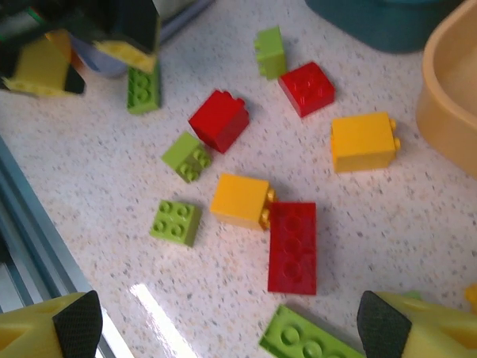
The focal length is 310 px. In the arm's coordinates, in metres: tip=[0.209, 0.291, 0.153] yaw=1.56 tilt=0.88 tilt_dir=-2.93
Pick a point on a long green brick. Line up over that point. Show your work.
Long green brick: pixel (313, 344)
Going straight down, the gripper lands at: (277, 315)
Gap right in the picture: about 0.021 m
Gap up in the picture: about -0.018 m
Picture right, in the arm's axes = (cos(yaw), sin(yaw)) = (cos(1.56), sin(1.56)) = (0.011, 1.000)
Picture up, in the arm's axes = (-sin(yaw), cos(yaw)) = (-1.000, 0.011)
Move = gap right * picture right + gap up * picture up = 0.021 * (0.011, 1.000) + (-0.018) * (-1.000, 0.011) = (0.018, 0.021) m
Target = tip + move = (0.209, 0.291) + (0.018, 0.021) = (0.227, 0.312) m
Length of the move = sqrt(0.018^2 + 0.021^2) = 0.028 m
Lined up before the move (within 0.02 m)? 0.028 >= 0.02, so no
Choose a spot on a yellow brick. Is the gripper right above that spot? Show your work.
Yellow brick: pixel (242, 200)
Going straight down, the gripper lands at: (277, 315)
Gap right in the picture: about -0.019 m
Gap up in the picture: about 0.078 m
Picture right, in the arm's axes = (cos(yaw), sin(yaw)) = (cos(1.56), sin(1.56)) = (0.011, 1.000)
Picture up, in the arm's axes = (-sin(yaw), cos(yaw)) = (-1.000, 0.011)
Move = gap right * picture right + gap up * picture up = -0.019 * (0.011, 1.000) + 0.078 * (-1.000, 0.011) = (-0.078, -0.018) m
Target = tip + move = (0.209, 0.291) + (-0.078, -0.018) = (0.131, 0.273) m
Length of the move = sqrt((-0.078)^2 + (-0.018)^2) = 0.080 m
Lined up (within 0.02 m)? 0.080 >= 0.02, so no
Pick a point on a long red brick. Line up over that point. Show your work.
Long red brick: pixel (292, 245)
Going straight down, the gripper lands at: (277, 315)
Gap right in the picture: about 0.015 m
Gap up in the picture: about 0.045 m
Picture right, in the arm's axes = (cos(yaw), sin(yaw)) = (cos(1.56), sin(1.56)) = (0.011, 1.000)
Picture up, in the arm's axes = (-sin(yaw), cos(yaw)) = (-1.000, 0.011)
Move = gap right * picture right + gap up * picture up = 0.015 * (0.011, 1.000) + 0.045 * (-1.000, 0.011) = (-0.045, 0.015) m
Target = tip + move = (0.209, 0.291) + (-0.045, 0.015) = (0.164, 0.306) m
Length of the move = sqrt((-0.045)^2 + 0.015^2) = 0.047 m
Lined up before the move (within 0.02 m)? 0.047 >= 0.02, so no
